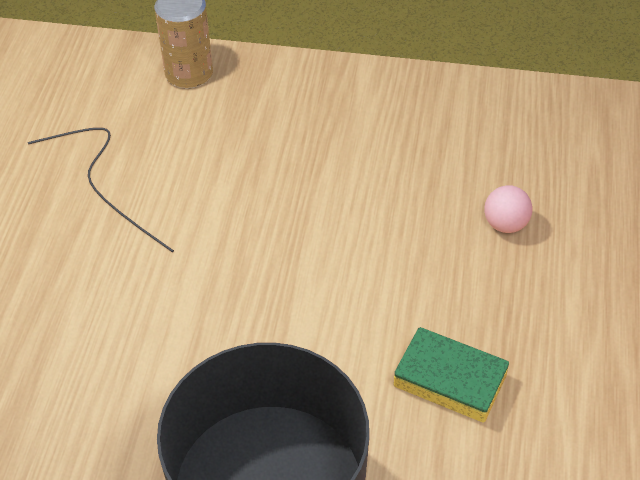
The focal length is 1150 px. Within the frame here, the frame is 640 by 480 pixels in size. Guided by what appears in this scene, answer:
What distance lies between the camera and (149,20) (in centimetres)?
263.3

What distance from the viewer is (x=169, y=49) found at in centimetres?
150.0

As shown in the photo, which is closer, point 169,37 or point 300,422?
point 300,422

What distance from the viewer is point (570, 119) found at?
1505 mm

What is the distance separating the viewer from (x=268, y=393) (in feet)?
3.949

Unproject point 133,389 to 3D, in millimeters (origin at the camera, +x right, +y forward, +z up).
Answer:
(-202, 1244, -162)

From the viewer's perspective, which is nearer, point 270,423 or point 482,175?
point 270,423

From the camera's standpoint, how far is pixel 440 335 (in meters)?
1.252

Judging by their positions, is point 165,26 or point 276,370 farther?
point 165,26

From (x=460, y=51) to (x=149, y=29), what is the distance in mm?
707

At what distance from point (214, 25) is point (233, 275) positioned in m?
1.389

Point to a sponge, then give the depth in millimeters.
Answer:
(451, 374), 1219 millimeters

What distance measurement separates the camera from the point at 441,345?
4.080 feet

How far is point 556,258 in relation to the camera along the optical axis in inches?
53.32

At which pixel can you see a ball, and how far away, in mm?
[508, 209], 1339 mm

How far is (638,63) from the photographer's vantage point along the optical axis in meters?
2.519

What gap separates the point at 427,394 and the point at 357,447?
0.108 m

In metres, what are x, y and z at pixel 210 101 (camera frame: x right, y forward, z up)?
(-0.147, 1.535, 0.186)

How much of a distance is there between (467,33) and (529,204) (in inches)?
51.74
